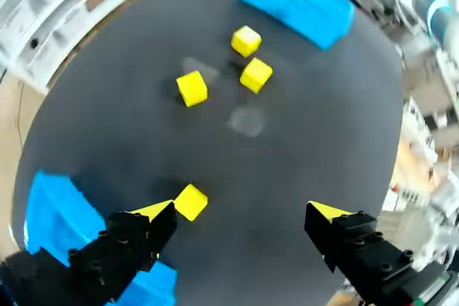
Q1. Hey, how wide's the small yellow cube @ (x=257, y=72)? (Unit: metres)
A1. 0.033 m

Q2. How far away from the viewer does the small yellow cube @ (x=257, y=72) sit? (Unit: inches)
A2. 9.1 in

